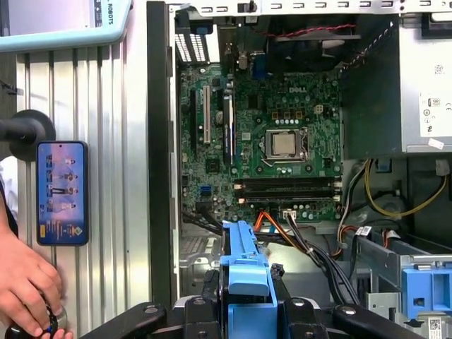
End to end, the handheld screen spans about 164 mm.
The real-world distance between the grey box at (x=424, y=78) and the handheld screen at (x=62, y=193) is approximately 503 mm.
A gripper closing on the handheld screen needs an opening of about 81 mm.
